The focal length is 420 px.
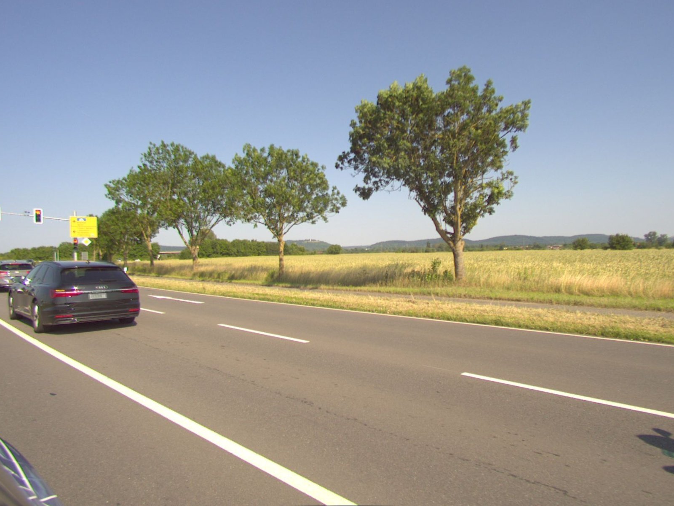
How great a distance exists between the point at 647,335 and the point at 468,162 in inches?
505

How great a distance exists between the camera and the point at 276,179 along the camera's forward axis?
30885mm

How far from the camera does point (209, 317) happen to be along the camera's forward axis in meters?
10.8

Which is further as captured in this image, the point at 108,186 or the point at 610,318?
the point at 108,186

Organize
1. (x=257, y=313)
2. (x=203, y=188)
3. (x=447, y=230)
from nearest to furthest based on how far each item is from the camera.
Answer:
(x=257, y=313), (x=447, y=230), (x=203, y=188)

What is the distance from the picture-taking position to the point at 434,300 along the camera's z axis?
16.3 m

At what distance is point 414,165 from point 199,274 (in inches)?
1056

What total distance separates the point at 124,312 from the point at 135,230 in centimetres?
5901

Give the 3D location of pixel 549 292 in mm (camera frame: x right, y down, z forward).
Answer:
(8589, 1540, 16808)

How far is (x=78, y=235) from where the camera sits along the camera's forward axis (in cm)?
4242

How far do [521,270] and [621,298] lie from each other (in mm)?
7199

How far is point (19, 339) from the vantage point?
26.1ft

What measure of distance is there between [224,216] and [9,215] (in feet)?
62.6

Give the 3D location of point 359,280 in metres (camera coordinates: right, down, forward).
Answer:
(1.29, 1.54, 24.39)

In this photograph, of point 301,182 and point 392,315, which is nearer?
point 392,315

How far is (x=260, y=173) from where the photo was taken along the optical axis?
27.4 metres

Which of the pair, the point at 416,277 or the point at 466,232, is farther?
the point at 416,277

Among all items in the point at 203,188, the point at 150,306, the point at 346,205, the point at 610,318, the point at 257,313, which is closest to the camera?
the point at 150,306

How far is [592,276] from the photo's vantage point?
56.6 feet

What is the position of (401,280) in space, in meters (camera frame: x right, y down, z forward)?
(3.41, 1.38, 22.04)

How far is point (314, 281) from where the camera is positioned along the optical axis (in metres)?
26.8

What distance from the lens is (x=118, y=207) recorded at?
5279cm

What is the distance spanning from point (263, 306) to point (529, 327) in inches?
321
